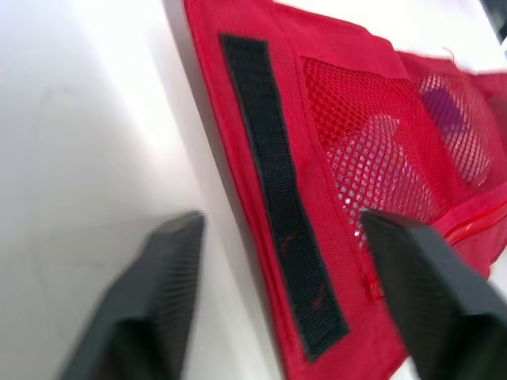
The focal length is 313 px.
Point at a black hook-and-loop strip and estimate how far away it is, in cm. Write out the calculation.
Location: (282, 206)
Opposite edges: (240, 37), (328, 348)
Size in the image = sqrt((328 - 240)**2 + (348 - 37)**2) = 323 px
Real size ~ 11.7 cm
Depth = focal length * real size / size in the image = 313 * 11.7 / 323 = 11.3 cm
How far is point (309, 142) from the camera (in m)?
0.13
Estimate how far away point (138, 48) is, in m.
0.10
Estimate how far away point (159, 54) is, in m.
0.10
